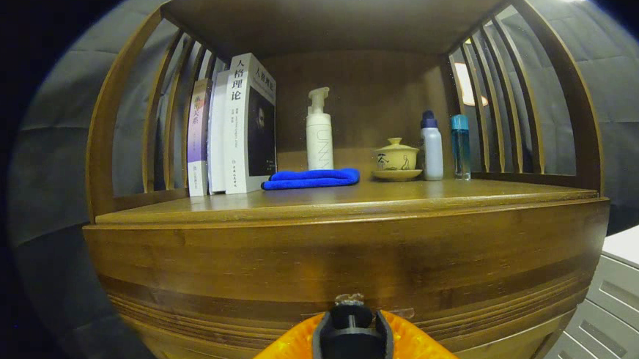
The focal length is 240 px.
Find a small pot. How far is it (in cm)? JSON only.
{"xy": [396, 155], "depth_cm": 36.8}
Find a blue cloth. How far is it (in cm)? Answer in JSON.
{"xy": [322, 177], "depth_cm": 34.2}
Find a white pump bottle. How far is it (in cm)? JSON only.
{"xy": [319, 119], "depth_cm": 36.4}
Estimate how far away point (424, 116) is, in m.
0.375
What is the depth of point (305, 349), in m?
0.095
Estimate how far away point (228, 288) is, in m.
0.133
